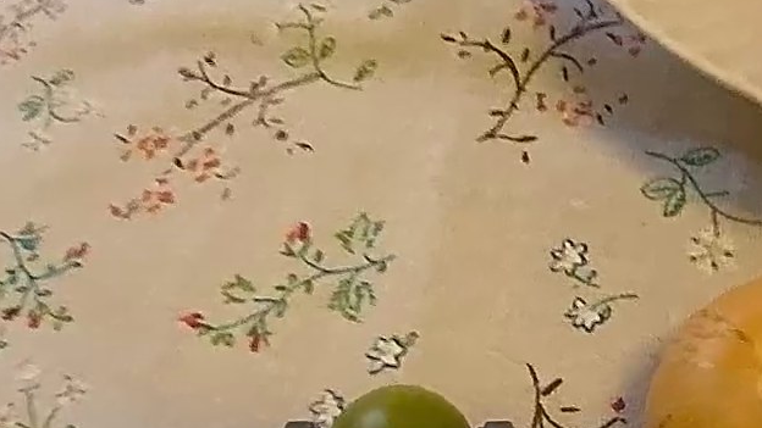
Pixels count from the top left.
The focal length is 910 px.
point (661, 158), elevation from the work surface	0 mm
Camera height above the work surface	179 mm
